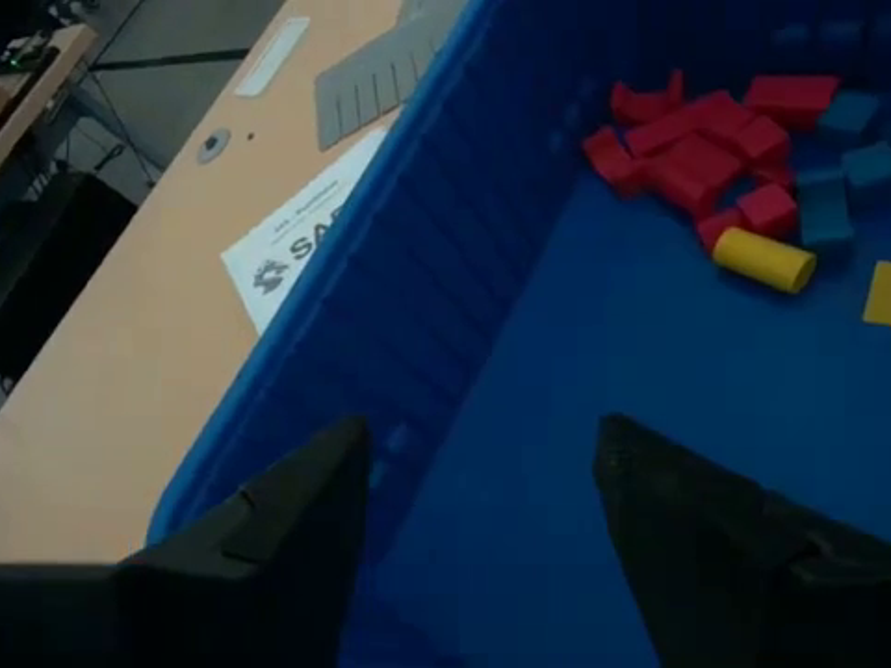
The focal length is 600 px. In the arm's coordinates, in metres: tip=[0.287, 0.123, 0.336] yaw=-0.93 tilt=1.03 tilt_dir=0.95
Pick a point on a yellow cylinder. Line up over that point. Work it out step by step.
Yellow cylinder: pixel (769, 260)
Where the gripper would land: (712, 656)
Offset right in the image ≈ 0.102 m
Offset up in the image ≈ 0.232 m
Image right, in the arm's axes = (cos(yaw), sin(yaw)) = (cos(-0.93), sin(-0.93)) = (0.598, -0.802)
Image up, in the arm's axes = (-sin(yaw), cos(yaw)) = (0.802, 0.598)
Move = offset right × image right + offset up × image up = 0.102 × (0.598, -0.802) + 0.232 × (0.802, 0.598) = (0.247, 0.057) m
Goal = tip + move = (0.287, 0.123) + (0.247, 0.057) = (0.534, 0.180) m
Distance to move = √(0.247² + 0.057²) = 0.253 m
Already lined up (within 0.02 m)? 0.253 ≥ 0.02, so no
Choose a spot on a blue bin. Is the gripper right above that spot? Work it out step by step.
Blue bin: pixel (513, 305)
Where the gripper would land: (712, 656)
Offset right in the image ≈ -0.093 m
Offset up in the image ≈ 0.283 m
Image right, in the arm's axes = (cos(yaw), sin(yaw)) = (cos(-0.93), sin(-0.93)) = (0.598, -0.802)
Image up, in the arm's axes = (-sin(yaw), cos(yaw)) = (0.802, 0.598)
Move = offset right × image right + offset up × image up = -0.093 × (0.598, -0.802) + 0.283 × (0.802, 0.598) = (0.171, 0.244) m
Goal = tip + move = (0.287, 0.123) + (0.171, 0.244) = (0.458, 0.367) m
Distance to move = √(0.171² + 0.244²) = 0.298 m
Lined up (within 0.02 m)? 0.298 ≥ 0.02, so no
